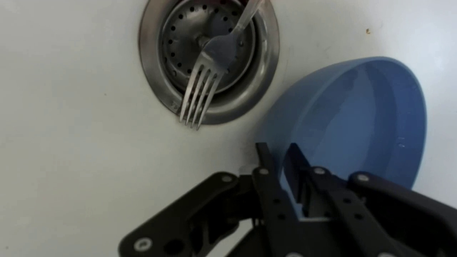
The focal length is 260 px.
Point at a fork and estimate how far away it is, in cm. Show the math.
Position in the image: (216, 57)
Edge pixels: (201, 51), (229, 65)
Apparent size = sqrt((229 - 201)^2 + (65 - 51)^2) = 31 px
Real size ≈ 2.4 cm
Distance from the camera = focal length * real size / apparent size = 260 * 2.4 / 31 = 20.1 cm
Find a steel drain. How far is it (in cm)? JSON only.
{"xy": [183, 22], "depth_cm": 17.9}
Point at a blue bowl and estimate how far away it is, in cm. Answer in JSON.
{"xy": [350, 111], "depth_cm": 23.6}
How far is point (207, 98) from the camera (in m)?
0.201
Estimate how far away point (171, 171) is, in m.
0.196
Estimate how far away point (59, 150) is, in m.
0.154
